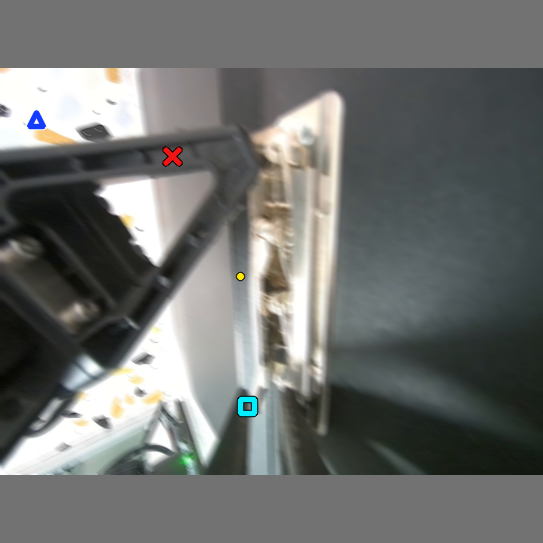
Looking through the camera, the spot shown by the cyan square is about 8.1 cm away.
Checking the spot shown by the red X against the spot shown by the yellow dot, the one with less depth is the spot shown by the red X.
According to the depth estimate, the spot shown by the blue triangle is 33.4 cm from the camera.
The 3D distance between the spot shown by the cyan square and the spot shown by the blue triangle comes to 50.6 cm.
